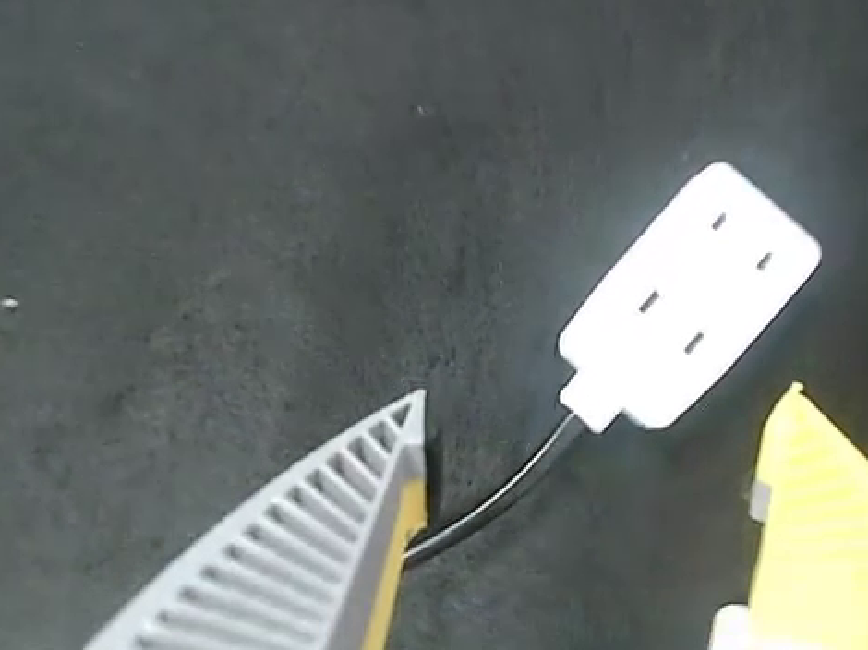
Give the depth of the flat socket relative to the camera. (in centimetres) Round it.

17 centimetres.

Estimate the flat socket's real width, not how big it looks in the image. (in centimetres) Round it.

Roughly 3 centimetres.

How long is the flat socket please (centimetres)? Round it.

Around 6 centimetres long.

